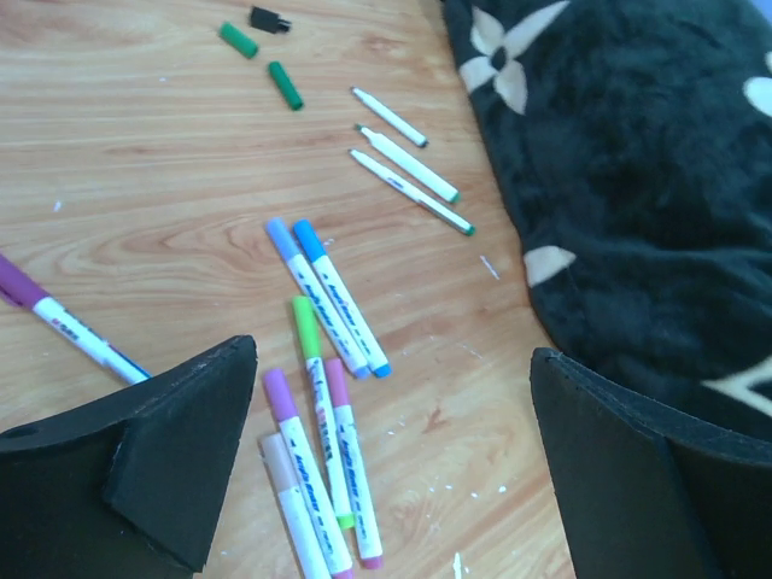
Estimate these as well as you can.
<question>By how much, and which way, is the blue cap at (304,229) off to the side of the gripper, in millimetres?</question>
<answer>65 millimetres to the left.</answer>
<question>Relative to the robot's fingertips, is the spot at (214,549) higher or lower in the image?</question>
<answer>Lower.</answer>
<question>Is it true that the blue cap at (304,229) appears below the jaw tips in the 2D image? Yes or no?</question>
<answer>No.</answer>
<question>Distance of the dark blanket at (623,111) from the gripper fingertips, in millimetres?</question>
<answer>351 millimetres.</answer>
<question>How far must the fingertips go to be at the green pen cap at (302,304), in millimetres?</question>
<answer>165 millimetres.</answer>
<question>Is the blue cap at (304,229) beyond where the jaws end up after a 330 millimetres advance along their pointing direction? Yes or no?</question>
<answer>No.</answer>
